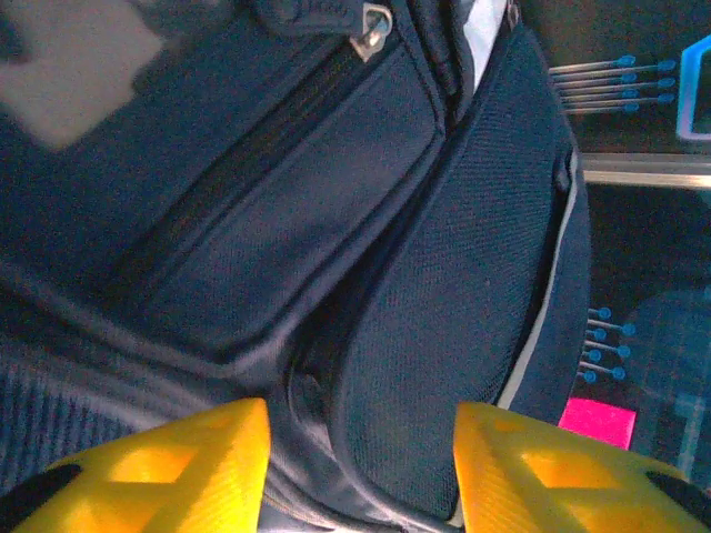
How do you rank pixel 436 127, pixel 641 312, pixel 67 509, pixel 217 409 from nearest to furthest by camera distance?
1. pixel 67 509
2. pixel 217 409
3. pixel 436 127
4. pixel 641 312

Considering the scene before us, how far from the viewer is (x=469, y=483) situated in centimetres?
8.3

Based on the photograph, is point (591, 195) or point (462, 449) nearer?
point (462, 449)

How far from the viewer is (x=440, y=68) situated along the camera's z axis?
18.1 cm

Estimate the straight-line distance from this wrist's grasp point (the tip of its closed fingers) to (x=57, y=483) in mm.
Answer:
54

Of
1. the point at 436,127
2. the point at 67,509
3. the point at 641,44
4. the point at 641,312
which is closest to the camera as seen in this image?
the point at 67,509

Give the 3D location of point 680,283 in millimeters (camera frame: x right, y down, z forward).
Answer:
(517, 28, 681)

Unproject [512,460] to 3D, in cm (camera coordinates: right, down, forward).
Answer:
(2.4, 3.0, 6.6)

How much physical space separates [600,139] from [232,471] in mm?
804

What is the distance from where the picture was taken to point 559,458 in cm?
7.0

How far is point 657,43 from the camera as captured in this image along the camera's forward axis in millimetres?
472

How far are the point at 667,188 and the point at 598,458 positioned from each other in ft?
2.689

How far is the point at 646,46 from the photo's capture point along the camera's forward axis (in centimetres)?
47.9

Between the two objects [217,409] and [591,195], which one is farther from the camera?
[591,195]

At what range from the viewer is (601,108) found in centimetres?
61.8

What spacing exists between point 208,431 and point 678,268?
0.818 meters

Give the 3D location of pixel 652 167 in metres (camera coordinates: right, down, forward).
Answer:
(0.496, -0.165, 0.713)

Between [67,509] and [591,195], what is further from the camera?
[591,195]

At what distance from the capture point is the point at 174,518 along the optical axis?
53 millimetres

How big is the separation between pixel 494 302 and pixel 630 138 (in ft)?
2.032

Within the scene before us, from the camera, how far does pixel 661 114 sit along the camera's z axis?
1.954 ft

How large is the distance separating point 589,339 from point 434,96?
2.294 ft

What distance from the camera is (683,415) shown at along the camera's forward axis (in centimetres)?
65.1

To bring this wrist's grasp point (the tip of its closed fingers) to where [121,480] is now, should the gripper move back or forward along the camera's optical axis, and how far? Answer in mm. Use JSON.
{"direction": "back", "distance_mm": 31}

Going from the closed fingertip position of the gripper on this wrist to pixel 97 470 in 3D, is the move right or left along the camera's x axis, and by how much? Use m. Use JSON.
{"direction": "left", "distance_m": 0.039}

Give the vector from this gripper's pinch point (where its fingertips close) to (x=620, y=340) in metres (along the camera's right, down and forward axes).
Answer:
(0.440, 0.090, 0.621)

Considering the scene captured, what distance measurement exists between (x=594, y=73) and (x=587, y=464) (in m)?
0.617
